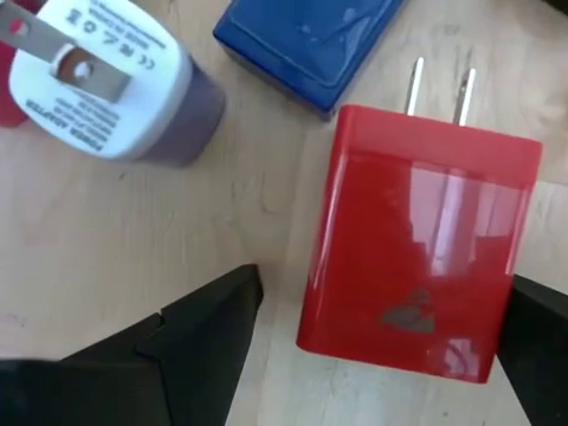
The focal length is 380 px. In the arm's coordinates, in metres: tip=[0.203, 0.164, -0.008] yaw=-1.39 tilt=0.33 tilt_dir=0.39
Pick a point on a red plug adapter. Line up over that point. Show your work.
Red plug adapter: at (423, 237)
Spot straight below the gripper: (365, 278)
Error right in the picture ≈ 0.012 m
Error up in the picture ≈ 0.014 m
Picture right, in the arm's axes = (cos(yaw), sin(yaw)) = (cos(-1.39), sin(-1.39)) = (0.180, -0.984)
Picture up, in the arm's axes = (-sin(yaw), cos(yaw)) = (0.984, 0.180)
Move = error right * picture right + error up * picture up = 0.012 * (0.180, -0.984) + 0.014 * (0.984, 0.180) = (0.016, -0.009) m
New position = tip + move = (0.203, 0.164) + (0.016, -0.009) = (0.219, 0.155) m
Distance to move = sqrt(0.016^2 + (-0.009)^2) = 0.018 m
Already lined up (within 0.02 m)? 0.018 < 0.02, so yes
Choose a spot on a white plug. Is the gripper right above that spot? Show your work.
White plug: at (108, 77)
Spot straight below the gripper: (365, 278)
Error right in the picture ≈ -0.051 m
Error up in the picture ≈ 0.046 m
Picture right, in the arm's axes = (cos(yaw), sin(yaw)) = (cos(-1.39), sin(-1.39)) = (0.180, -0.984)
Picture up, in the arm's axes = (-sin(yaw), cos(yaw)) = (0.984, 0.180)
Move = error right * picture right + error up * picture up = -0.051 * (0.180, -0.984) + 0.046 * (0.984, 0.180) = (0.036, 0.058) m
New position = tip + move = (0.203, 0.164) + (0.036, 0.058) = (0.239, 0.222) m
Distance to move = sqrt(0.036^2 + 0.058^2) = 0.068 m
Lined up (within 0.02 m)? 0.068 >= 0.02, so no
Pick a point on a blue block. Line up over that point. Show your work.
Blue block: at (308, 43)
Spot straight below the gripper: (365, 278)
Error right in the picture ≈ -0.014 m
Error up in the picture ≈ 0.061 m
Picture right, in the arm's axes = (cos(yaw), sin(yaw)) = (cos(-1.39), sin(-1.39)) = (0.180, -0.984)
Picture up, in the arm's axes = (-sin(yaw), cos(yaw)) = (0.984, 0.180)
Move = error right * picture right + error up * picture up = -0.014 * (0.180, -0.984) + 0.061 * (0.984, 0.180) = (0.058, 0.025) m
New position = tip + move = (0.203, 0.164) + (0.058, 0.025) = (0.261, 0.189) m
Distance to move = sqrt(0.058^2 + 0.025^2) = 0.063 m
Already lined up (within 0.02 m)? 0.063 >= 0.02, so no
